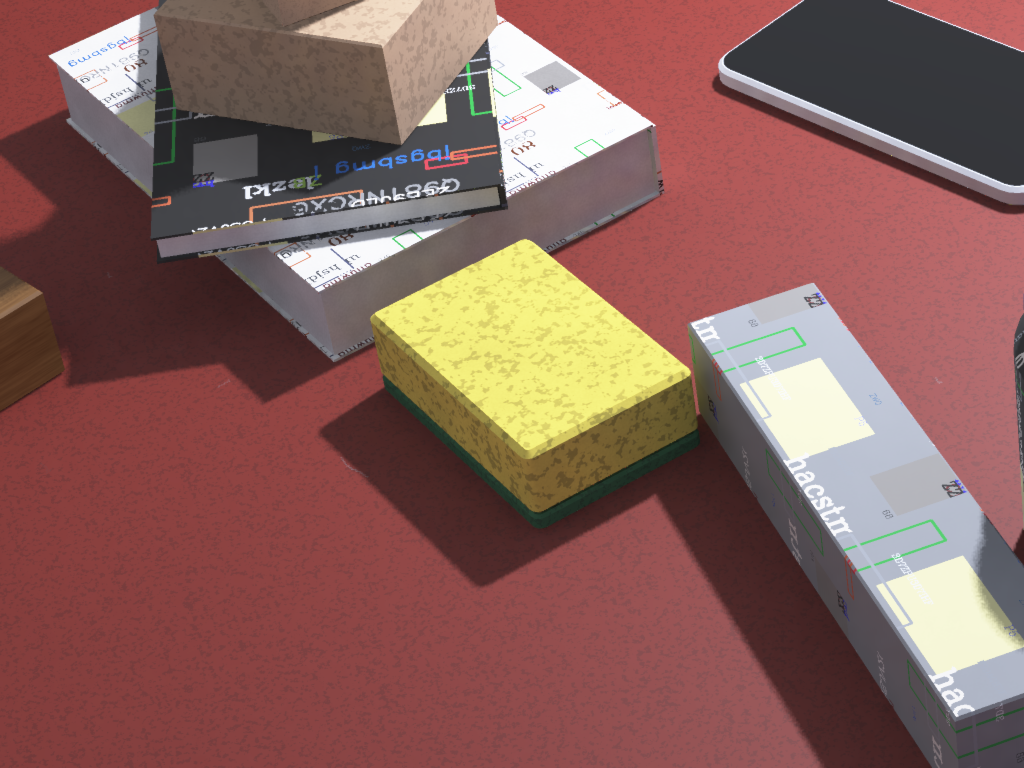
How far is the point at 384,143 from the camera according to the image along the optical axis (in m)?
1.133

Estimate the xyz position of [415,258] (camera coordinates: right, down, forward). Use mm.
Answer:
(-33, -43, 1108)

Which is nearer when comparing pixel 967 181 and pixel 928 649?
pixel 928 649

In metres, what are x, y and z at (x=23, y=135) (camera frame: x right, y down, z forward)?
(-0.188, -0.096, 1.247)

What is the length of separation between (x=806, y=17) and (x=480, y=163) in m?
0.172

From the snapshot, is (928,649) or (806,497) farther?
(806,497)

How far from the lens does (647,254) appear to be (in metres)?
1.130

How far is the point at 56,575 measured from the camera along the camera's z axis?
1.041 metres

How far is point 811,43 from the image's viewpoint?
120.4cm

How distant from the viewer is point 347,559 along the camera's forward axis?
1026 mm

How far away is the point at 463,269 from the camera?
1.084 m

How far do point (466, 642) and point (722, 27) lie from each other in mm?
342

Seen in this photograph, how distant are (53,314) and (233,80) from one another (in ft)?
0.345

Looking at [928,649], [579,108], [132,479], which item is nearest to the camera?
[928,649]

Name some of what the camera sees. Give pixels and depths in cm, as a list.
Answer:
- sponge (536, 382): 103.1 cm

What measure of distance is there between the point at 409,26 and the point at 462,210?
0.220 feet

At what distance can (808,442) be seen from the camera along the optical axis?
38.60 inches

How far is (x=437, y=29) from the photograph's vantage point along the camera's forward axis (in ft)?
3.735
